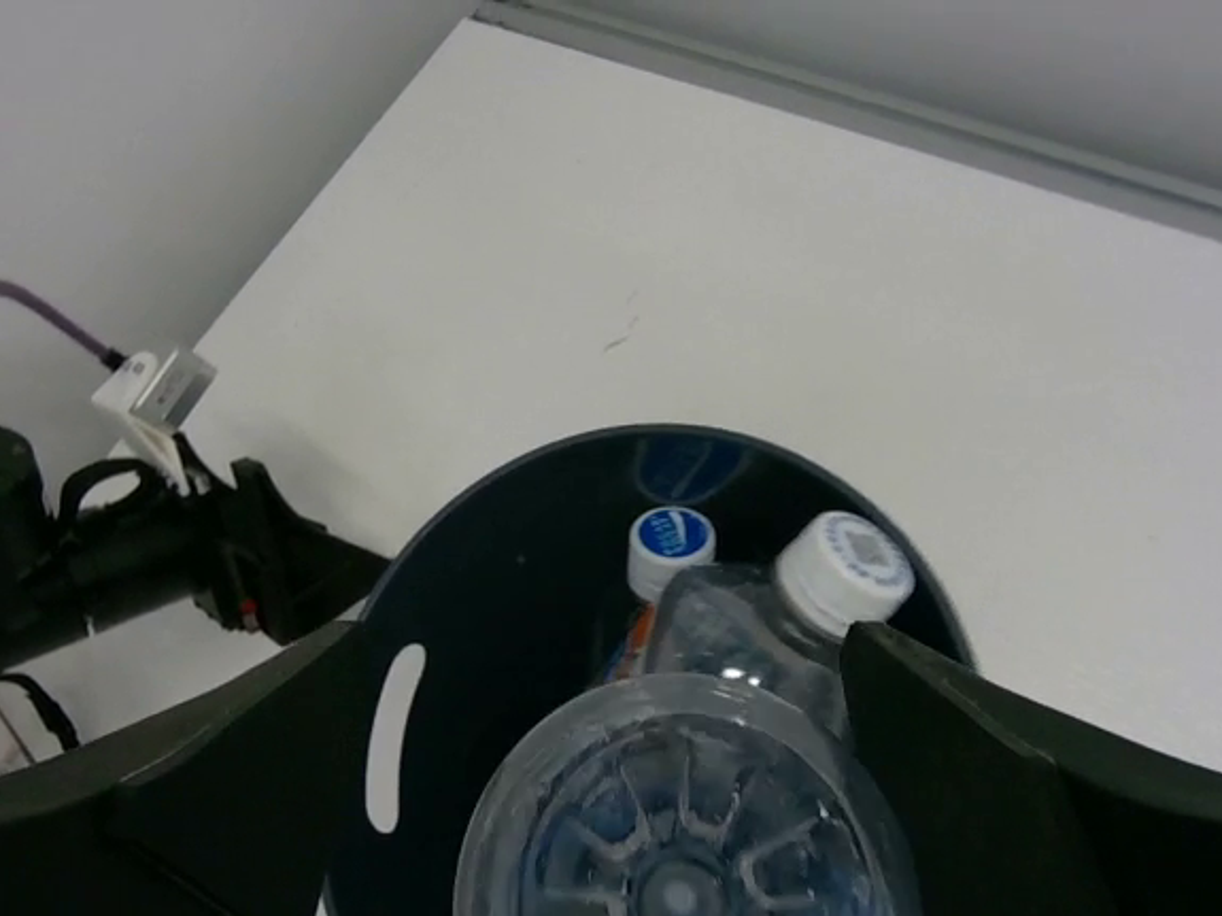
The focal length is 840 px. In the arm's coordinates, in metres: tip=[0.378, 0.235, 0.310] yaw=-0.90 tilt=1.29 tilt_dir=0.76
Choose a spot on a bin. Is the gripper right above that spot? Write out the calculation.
Bin: at (423, 617)
Going straight down, the gripper lands at: (674, 698)
Gap right in the picture ≈ -0.095 m
Gap up in the picture ≈ 0.044 m
Picture right, in the arm's axes = (cos(yaw), sin(yaw)) = (cos(-0.90), sin(-0.90)) = (0.622, -0.783)
Picture up, in the arm's axes = (-sin(yaw), cos(yaw)) = (0.783, 0.622)
Move = gap right × picture right + gap up × picture up = -0.095 × (0.622, -0.783) + 0.044 × (0.783, 0.622) = (-0.025, 0.102) m
New position = tip + move = (0.378, 0.235) + (-0.025, 0.102) = (0.353, 0.337) m
Distance to move = √((-0.025)² + 0.102²) = 0.105 m
Lined up (within 0.02 m)? 0.105 ≥ 0.02, so no
